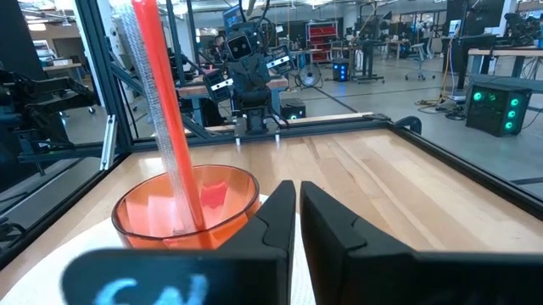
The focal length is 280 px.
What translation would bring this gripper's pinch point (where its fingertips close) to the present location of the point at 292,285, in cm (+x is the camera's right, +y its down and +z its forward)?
(1.2, 12.6, 18.3)

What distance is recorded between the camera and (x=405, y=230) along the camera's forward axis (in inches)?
14.35

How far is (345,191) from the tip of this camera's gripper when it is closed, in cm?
38.4

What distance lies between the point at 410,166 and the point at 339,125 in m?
0.274

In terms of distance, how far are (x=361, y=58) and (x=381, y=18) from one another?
0.673m

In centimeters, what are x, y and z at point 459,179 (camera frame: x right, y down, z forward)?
(33.2, 4.9, 47.8)

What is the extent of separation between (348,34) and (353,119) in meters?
4.242

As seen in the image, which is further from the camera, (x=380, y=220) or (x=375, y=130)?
(x=375, y=130)

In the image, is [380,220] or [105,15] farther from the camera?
[105,15]

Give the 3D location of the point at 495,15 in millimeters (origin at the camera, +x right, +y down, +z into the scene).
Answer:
(2542, -1536, 3065)

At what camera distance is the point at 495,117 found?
277.7 centimetres

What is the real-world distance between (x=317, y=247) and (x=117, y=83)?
76.8cm

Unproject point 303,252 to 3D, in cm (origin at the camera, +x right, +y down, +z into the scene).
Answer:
(4.0, 12.6, 34.0)

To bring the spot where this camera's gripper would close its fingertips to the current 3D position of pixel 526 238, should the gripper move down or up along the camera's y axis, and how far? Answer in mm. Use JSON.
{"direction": "down", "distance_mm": 88}

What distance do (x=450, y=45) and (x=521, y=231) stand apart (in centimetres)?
399.8

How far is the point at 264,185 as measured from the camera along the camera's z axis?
1.685 feet

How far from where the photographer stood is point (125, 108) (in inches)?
28.44

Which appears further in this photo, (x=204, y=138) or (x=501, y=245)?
(x=204, y=138)

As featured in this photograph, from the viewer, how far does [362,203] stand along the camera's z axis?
17.05 inches

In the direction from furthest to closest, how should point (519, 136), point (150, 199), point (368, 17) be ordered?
1. point (368, 17)
2. point (519, 136)
3. point (150, 199)

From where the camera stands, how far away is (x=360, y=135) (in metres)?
0.733

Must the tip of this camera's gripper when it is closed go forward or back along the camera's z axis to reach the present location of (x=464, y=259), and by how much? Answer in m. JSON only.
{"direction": "back", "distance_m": 0.076}

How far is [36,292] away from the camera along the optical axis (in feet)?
1.002

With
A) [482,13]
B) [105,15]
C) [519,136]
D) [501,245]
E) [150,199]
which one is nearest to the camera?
[150,199]

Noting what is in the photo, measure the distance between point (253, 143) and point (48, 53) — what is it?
3.975 metres

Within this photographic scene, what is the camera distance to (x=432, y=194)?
0.440m

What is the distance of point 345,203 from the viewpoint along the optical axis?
1.434ft
